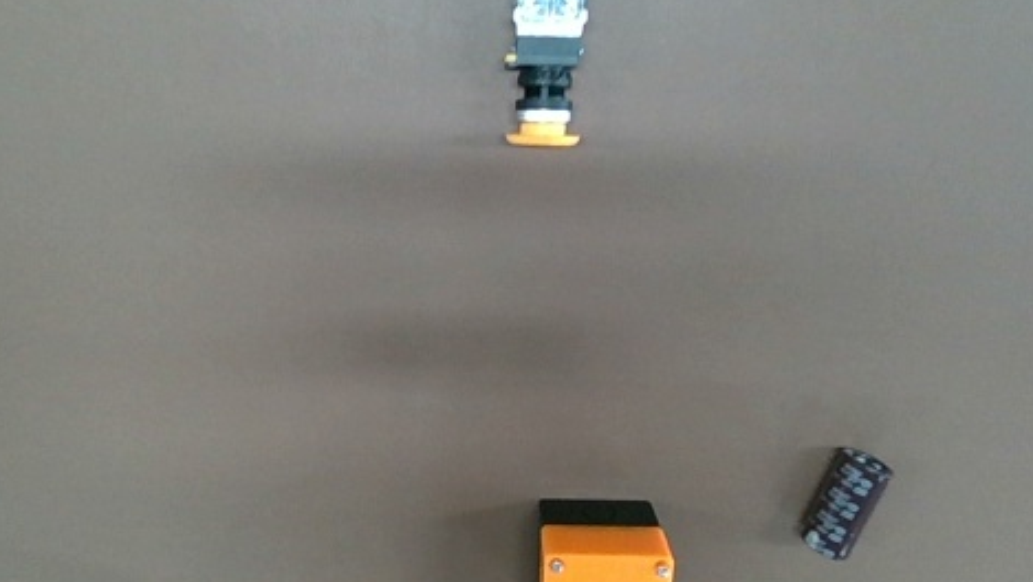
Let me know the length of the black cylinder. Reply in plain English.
I'd put the black cylinder at 6.5 centimetres.

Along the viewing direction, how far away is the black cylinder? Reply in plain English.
The black cylinder sits about 50.0 centimetres away.

